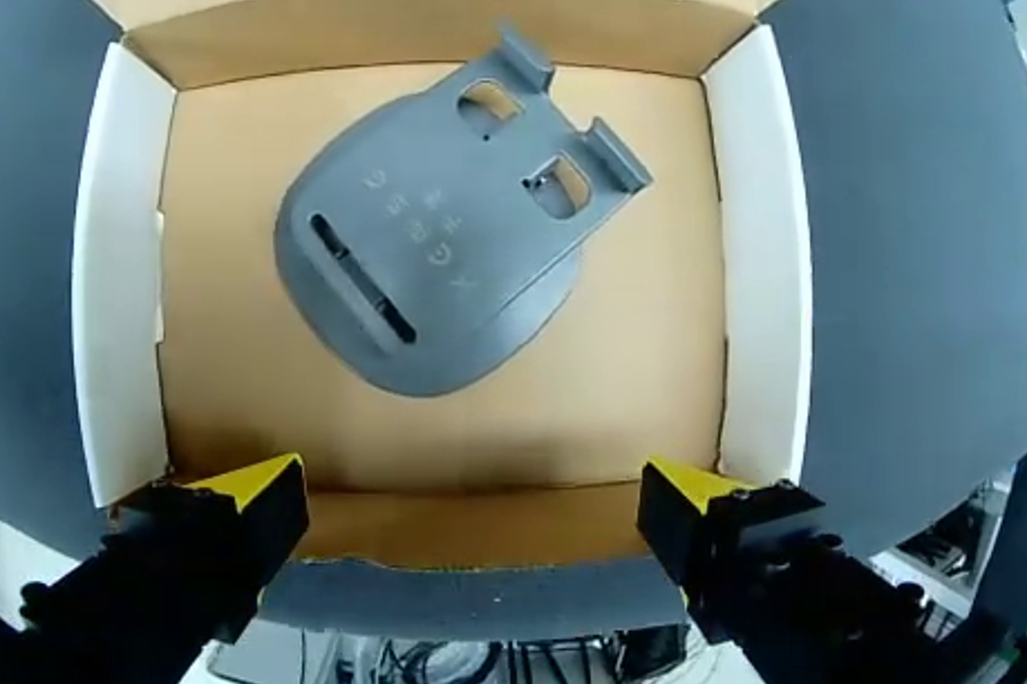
Is the grey metal phone stand located at (446, 229) small enough across to fit a 170 mm opening?
yes
Please tell me the depth of the grey metal phone stand located at (446, 229) as seen from the camera.
approx. 116 mm
